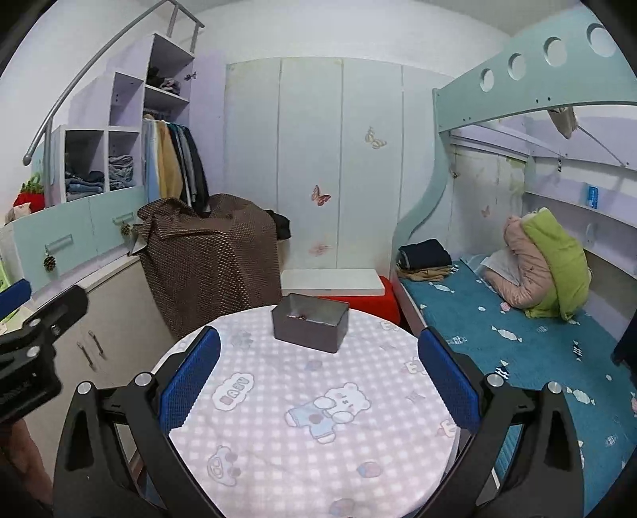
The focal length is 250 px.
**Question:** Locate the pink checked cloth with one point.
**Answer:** column 303, row 422

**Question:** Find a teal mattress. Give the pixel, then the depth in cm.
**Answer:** column 518, row 343, 75.5 centimetres

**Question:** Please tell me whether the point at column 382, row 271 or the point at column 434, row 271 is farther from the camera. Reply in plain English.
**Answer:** The point at column 382, row 271.

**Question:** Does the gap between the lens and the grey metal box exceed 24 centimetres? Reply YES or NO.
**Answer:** YES

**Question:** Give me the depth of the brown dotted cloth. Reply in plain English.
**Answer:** About 85.0 centimetres.

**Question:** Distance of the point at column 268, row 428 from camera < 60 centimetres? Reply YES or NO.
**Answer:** YES

